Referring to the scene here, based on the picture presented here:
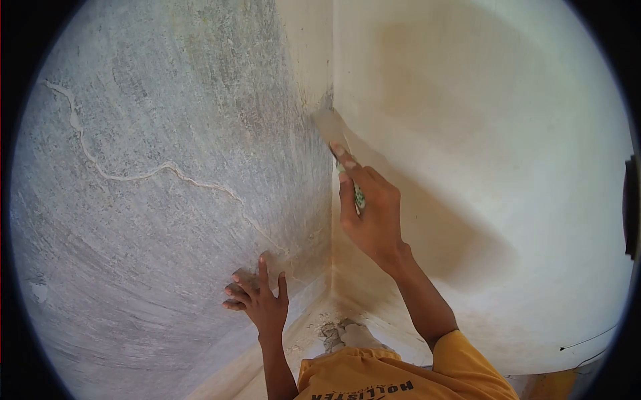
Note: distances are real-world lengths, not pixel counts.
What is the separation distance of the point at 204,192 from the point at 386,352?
2.227ft

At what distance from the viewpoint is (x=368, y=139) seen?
1.002 ft

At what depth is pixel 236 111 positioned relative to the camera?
169 millimetres

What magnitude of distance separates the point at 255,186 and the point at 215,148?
0.281ft

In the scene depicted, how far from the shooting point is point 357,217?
0.254 m

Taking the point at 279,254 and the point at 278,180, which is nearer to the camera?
the point at 278,180

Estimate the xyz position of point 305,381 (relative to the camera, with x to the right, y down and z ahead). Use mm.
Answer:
(-51, 443, 383)

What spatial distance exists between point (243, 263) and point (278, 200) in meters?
0.122

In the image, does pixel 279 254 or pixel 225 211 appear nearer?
pixel 225 211

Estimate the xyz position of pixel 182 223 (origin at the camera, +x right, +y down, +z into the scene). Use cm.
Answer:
(-14.9, 1.6, 17.7)

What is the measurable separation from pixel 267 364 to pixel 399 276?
0.347 meters

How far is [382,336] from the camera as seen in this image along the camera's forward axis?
130.9 centimetres

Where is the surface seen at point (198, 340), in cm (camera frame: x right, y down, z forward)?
(-25.2, 26.6, 28.7)

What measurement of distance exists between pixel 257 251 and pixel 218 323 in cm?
19.1

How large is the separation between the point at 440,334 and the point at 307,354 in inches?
52.46

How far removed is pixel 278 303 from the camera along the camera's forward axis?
1.236 feet

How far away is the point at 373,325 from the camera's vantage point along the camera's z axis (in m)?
1.337

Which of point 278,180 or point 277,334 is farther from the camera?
point 277,334

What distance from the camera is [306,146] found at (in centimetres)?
29.6

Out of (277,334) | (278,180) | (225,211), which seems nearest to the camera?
(225,211)

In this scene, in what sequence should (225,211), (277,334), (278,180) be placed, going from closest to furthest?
(225,211) → (278,180) → (277,334)

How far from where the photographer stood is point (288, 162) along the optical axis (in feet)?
0.922

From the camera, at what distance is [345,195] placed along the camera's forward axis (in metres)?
0.264
